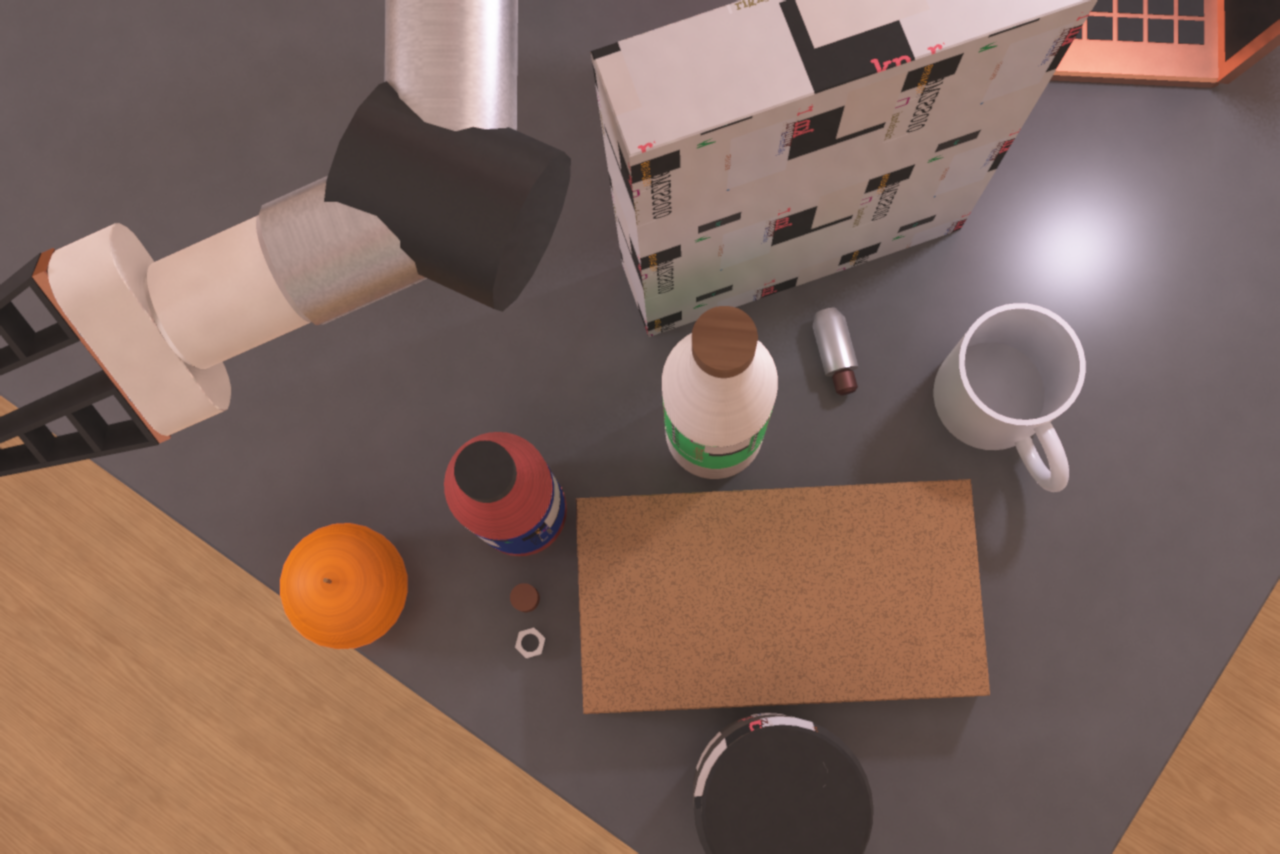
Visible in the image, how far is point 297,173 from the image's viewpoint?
0.897 meters

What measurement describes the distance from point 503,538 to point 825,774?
20.9 cm

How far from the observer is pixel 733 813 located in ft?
2.227

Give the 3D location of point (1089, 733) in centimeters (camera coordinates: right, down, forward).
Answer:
(26.3, 17.9, 81.7)

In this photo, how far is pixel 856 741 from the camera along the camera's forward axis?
0.821m

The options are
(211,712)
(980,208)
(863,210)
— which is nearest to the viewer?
(863,210)

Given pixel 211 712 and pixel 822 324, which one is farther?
pixel 211 712

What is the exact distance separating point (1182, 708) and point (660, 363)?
370 millimetres

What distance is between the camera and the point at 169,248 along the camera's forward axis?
2.923 ft

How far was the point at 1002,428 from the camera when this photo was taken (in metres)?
0.786

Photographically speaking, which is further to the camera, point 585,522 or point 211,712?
point 211,712

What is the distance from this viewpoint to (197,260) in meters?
0.547

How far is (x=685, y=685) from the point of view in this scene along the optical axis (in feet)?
2.613

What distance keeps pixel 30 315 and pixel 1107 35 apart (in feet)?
2.312

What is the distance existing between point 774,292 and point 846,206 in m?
0.131

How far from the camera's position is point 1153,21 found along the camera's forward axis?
2.900 feet

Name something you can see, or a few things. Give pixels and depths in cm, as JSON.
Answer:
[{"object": "bottle", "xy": [505, 494], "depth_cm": 70.2}, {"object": "nut", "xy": [523, 636], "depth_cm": 83.0}]

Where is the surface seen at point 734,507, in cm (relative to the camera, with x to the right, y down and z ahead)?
(5.5, 4.7, 81.4)
